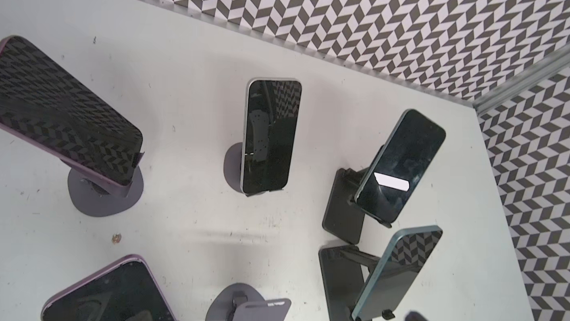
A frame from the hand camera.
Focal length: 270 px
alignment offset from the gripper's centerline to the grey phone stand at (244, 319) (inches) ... 0.9 left; 6.6 down
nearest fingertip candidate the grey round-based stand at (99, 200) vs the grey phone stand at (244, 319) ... grey phone stand
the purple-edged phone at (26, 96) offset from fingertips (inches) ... 7.7 left; 1.4 up; 6.3 forward
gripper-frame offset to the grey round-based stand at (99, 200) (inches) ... 8.5 left; 4.2 down; 9.1 forward
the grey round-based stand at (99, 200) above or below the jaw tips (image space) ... above
